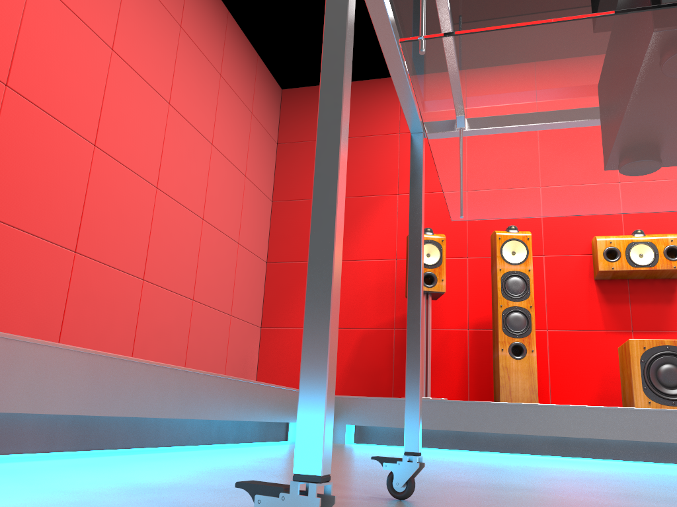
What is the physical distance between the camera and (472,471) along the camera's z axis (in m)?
1.68

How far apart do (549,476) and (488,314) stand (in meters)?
2.35

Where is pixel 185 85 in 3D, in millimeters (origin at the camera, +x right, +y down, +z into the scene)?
(-887, -976, 3399)

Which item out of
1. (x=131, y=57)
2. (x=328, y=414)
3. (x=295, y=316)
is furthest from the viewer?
(x=295, y=316)

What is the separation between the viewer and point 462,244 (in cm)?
409

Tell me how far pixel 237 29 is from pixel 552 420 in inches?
126

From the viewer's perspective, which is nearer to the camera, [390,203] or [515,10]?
[515,10]

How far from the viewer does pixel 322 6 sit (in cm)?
403

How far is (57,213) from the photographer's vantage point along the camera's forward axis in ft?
7.89

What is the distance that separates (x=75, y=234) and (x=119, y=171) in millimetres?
439

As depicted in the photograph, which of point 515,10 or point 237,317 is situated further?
point 237,317

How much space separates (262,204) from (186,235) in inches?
44.3

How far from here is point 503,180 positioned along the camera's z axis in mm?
873

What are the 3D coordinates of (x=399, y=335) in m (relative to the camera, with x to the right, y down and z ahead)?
(0.42, 0.56, 4.04)

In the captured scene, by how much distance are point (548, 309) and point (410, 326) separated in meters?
3.08

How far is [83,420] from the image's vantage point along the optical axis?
1661mm

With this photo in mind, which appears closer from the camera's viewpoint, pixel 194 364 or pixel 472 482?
pixel 472 482

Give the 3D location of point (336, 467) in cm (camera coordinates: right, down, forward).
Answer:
(0, 56, 154)

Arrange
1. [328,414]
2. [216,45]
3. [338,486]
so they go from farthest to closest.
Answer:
[216,45], [338,486], [328,414]

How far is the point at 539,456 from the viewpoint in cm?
292

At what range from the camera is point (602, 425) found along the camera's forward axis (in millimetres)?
2842

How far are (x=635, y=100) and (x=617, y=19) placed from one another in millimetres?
153

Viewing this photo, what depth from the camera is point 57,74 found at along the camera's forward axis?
7.95 ft
